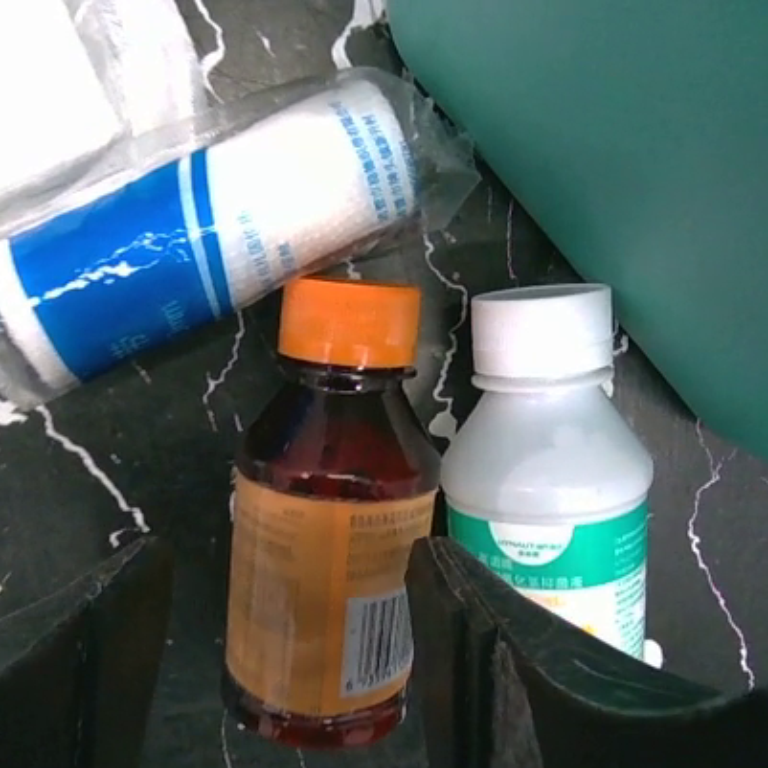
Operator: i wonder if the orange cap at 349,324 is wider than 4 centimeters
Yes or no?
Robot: no
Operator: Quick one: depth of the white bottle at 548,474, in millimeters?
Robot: 150 millimeters
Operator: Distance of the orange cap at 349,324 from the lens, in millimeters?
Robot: 147 millimeters
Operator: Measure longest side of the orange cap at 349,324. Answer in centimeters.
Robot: 2.7 centimeters
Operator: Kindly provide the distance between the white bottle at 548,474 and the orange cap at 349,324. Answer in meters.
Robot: 0.049 meters
